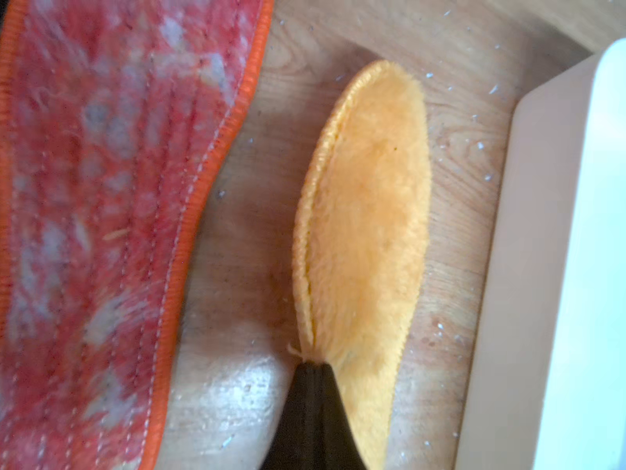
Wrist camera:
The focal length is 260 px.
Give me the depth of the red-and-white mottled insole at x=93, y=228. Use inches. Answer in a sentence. The z-distance from the camera to the red-and-white mottled insole at x=93, y=228 is 3.6 inches.
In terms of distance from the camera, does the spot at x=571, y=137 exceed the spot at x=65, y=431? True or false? True.
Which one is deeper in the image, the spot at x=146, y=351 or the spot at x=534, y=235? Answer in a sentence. Of the spot at x=534, y=235 and the spot at x=146, y=351, the one sitting further away is the spot at x=534, y=235.
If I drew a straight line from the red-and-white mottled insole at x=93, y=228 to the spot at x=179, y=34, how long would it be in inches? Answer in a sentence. The distance separating the red-and-white mottled insole at x=93, y=228 and the spot at x=179, y=34 is roughly 2.8 inches.
